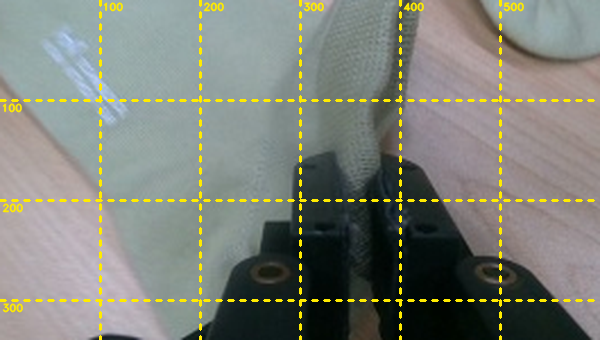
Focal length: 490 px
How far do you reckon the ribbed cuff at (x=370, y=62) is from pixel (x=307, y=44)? 4.3 cm or so.
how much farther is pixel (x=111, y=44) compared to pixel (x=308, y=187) Pixel (x=111, y=44) is farther by 5.9 cm.
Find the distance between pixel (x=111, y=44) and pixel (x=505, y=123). Estimated: 11.3 cm.
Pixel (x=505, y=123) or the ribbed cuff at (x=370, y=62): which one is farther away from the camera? Pixel (x=505, y=123), by depth.
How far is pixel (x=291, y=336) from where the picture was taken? It's about 5.8 cm away.
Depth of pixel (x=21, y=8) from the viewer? 15.3 cm, roughly.
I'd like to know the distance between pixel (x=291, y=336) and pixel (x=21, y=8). That's roughly 14.5 cm.
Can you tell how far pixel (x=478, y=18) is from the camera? Around 13.9 cm.
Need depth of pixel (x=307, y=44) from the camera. It's 12.8 cm away.
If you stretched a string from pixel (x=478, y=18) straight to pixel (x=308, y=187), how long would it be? approx 8.5 cm
